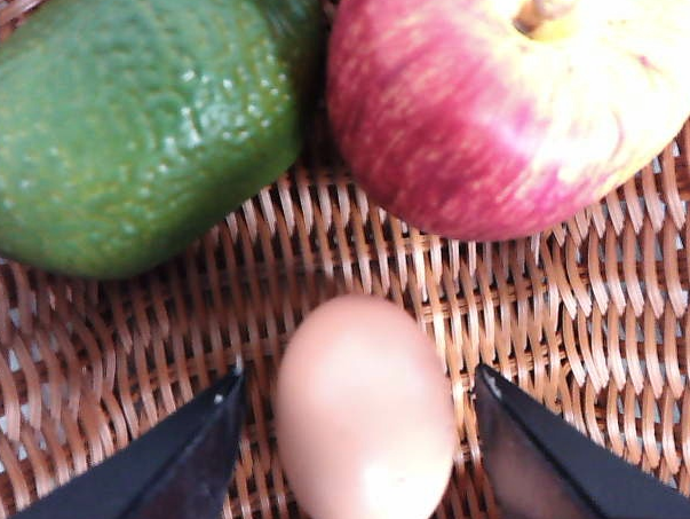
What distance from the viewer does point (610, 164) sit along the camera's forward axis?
0.086 meters

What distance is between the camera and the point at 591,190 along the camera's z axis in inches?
3.55

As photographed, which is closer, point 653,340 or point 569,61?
point 569,61

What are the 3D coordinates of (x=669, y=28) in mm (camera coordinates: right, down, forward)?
(53, -37, 82)

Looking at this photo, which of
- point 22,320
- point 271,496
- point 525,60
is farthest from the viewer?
point 271,496

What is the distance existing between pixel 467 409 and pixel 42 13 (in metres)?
0.141

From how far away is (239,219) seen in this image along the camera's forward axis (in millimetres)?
147

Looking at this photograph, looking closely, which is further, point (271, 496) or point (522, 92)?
point (271, 496)

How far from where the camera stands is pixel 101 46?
8.8cm

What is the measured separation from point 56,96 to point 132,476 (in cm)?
6.2

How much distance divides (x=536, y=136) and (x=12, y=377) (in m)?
0.120

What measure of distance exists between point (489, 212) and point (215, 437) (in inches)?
2.63

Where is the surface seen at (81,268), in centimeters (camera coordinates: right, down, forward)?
(-5.2, 0.2, 10.5)

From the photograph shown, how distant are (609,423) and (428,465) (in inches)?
2.54

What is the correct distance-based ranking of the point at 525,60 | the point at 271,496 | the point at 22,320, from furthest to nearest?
the point at 271,496 > the point at 22,320 > the point at 525,60

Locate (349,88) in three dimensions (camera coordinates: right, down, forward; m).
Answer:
(0.001, -0.030, 0.092)

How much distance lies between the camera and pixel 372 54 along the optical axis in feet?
0.277

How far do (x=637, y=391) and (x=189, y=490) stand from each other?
11.7 centimetres

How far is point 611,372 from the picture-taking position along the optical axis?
14.5cm

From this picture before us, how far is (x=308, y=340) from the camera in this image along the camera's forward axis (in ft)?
0.384

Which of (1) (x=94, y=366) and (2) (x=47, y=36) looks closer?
(2) (x=47, y=36)

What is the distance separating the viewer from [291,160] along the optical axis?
121mm

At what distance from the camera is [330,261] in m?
0.148
